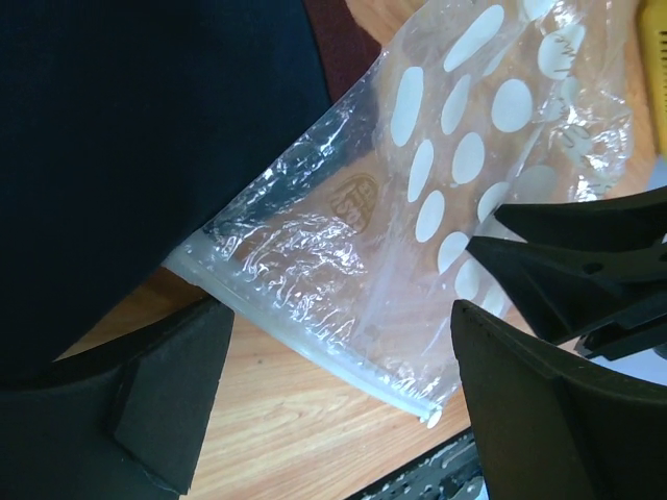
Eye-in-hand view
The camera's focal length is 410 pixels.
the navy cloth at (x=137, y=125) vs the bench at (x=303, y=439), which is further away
bench
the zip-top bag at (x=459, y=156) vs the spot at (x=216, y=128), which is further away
zip-top bag at (x=459, y=156)
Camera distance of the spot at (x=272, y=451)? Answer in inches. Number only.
7.8
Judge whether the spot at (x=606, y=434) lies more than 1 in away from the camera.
Yes.
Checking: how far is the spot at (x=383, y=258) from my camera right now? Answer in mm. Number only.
209
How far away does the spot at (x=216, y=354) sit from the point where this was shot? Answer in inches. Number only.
5.5
